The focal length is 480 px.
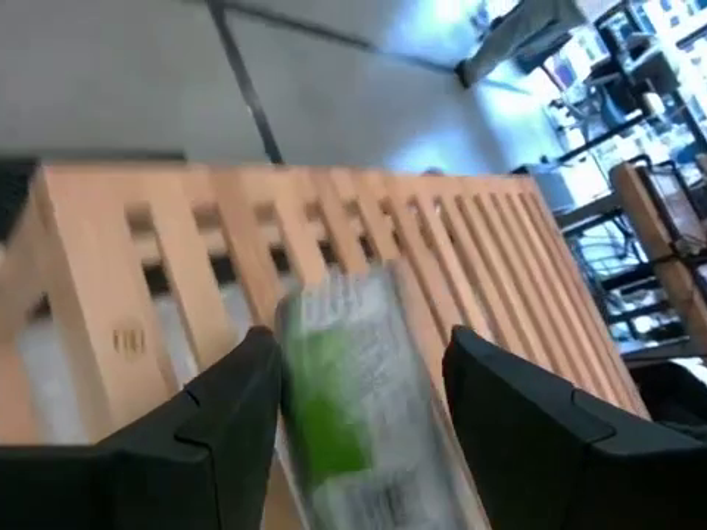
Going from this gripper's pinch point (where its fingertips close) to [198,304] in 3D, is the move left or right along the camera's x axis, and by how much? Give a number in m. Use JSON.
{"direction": "left", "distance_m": 0.051}

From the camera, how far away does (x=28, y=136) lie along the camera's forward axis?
96.1 centimetres

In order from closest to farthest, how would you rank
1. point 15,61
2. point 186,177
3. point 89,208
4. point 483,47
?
1. point 89,208
2. point 186,177
3. point 15,61
4. point 483,47

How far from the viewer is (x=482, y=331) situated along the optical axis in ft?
0.87

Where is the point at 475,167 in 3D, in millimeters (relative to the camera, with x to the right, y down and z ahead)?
(639, -520, 2595)

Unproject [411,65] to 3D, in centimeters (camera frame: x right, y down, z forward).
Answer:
(30.3, -106.1, 257.0)

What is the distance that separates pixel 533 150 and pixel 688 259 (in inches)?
73.08

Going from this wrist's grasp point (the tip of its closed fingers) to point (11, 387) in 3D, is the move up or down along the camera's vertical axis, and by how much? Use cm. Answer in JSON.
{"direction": "down", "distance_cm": 4.6}

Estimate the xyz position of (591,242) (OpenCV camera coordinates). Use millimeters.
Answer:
(1457, -140, 3049)

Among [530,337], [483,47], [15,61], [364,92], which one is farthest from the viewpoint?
[483,47]

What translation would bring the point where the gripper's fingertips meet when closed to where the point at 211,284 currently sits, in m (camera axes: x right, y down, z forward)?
(-0.048, -0.013, 0.044)

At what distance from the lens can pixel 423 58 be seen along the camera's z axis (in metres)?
2.72

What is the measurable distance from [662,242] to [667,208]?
0.18 meters

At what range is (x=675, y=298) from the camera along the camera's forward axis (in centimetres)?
171.7

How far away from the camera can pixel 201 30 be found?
1496 mm

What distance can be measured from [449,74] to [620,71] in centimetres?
140.6

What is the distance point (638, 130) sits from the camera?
3.49 metres

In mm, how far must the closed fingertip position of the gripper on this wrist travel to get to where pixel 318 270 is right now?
84

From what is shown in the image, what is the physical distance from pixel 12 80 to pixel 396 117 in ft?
5.14

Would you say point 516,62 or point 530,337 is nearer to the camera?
point 530,337

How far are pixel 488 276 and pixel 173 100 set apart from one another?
1.25 meters

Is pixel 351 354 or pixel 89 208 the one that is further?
pixel 89 208

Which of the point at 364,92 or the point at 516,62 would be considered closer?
the point at 364,92

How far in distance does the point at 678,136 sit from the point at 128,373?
4.04 m

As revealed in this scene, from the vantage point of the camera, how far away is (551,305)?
1.130 feet

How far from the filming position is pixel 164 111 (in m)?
1.26

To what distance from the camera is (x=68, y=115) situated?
1049mm
